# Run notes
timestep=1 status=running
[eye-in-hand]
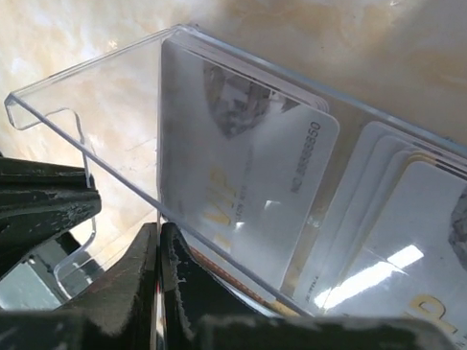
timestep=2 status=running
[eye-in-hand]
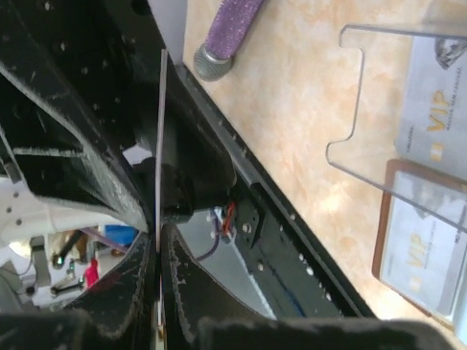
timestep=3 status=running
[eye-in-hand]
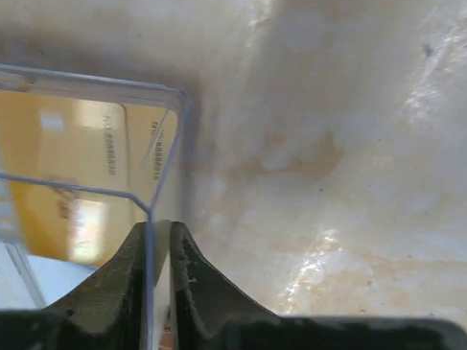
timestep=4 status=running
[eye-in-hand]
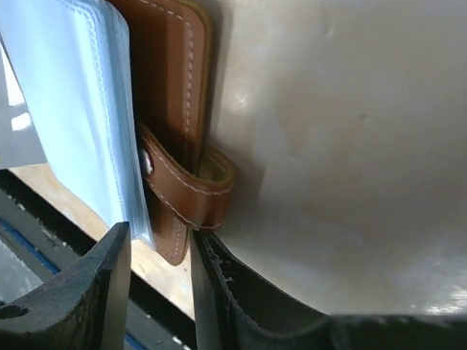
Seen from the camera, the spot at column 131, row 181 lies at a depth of 0.126 m.
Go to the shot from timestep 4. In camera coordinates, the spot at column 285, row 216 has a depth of 0.117 m.
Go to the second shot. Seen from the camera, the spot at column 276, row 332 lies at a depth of 0.034 m.
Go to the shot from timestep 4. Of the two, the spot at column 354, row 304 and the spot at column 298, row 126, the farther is the spot at column 354, row 304.
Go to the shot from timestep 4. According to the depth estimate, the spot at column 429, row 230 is 0.093 m from the camera.
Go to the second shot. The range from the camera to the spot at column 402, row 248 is 0.334 m.
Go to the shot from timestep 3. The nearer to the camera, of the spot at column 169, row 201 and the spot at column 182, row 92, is the spot at column 182, row 92.
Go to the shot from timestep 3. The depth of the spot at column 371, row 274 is 0.174 m.
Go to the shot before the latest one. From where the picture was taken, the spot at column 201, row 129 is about 0.155 m away.
